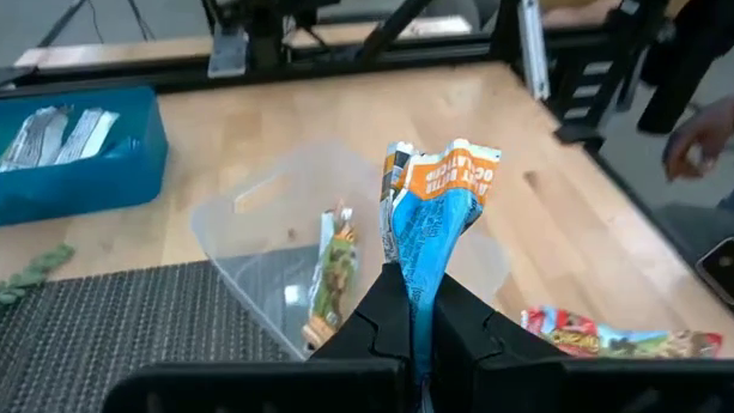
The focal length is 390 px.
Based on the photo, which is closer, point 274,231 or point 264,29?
point 274,231

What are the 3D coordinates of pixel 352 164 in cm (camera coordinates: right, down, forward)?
(-1.3, -3.7, 34.5)

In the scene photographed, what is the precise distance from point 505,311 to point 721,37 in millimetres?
1406

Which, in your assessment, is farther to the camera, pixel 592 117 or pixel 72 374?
pixel 592 117

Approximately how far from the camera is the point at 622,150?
136.5 centimetres

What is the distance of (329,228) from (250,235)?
7.3 centimetres

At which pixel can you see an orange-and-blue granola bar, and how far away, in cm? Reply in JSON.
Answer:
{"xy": [437, 210], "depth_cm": 9.5}

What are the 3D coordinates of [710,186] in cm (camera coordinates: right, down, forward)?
(101.6, -6.0, 112.3)

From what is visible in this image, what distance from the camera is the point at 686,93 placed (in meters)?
1.29

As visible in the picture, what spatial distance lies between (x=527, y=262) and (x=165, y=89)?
0.51 m

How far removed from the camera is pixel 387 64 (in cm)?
57.9

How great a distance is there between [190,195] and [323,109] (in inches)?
8.11

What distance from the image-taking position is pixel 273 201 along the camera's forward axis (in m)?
0.34

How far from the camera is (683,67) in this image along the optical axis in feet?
4.00

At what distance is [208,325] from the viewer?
307 millimetres

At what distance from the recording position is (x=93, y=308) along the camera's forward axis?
315 millimetres

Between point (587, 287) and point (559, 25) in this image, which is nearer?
point (587, 287)

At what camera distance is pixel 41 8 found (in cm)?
273.4
